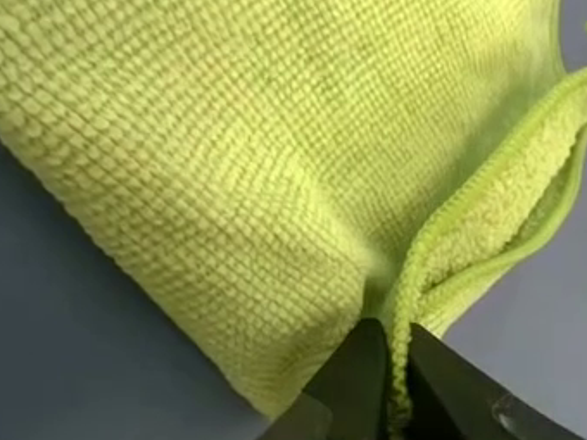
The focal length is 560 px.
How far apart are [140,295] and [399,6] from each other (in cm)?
7.6

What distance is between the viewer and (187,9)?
0.290ft

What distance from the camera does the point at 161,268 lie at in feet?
0.303

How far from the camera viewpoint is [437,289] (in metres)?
0.129

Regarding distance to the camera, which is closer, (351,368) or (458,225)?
(351,368)

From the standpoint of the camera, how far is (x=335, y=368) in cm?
8.2

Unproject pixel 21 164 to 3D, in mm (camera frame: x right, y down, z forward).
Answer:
(-40, -8, 86)

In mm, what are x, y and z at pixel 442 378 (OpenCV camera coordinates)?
(21, 23, 77)

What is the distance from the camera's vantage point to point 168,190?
0.289 ft

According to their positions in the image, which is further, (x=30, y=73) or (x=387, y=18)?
(x=387, y=18)

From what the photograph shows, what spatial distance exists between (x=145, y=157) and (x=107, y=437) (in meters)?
0.053

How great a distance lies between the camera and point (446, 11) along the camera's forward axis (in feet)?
0.399

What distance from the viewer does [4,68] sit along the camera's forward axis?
0.247 ft

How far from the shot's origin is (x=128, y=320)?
10.1cm

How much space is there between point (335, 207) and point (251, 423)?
2.07 inches

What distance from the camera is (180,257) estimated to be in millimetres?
93

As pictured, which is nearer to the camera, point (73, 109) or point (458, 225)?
point (73, 109)

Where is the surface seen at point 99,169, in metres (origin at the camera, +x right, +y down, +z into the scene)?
(-0.028, -0.007, 0.083)

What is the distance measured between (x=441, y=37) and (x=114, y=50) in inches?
2.83
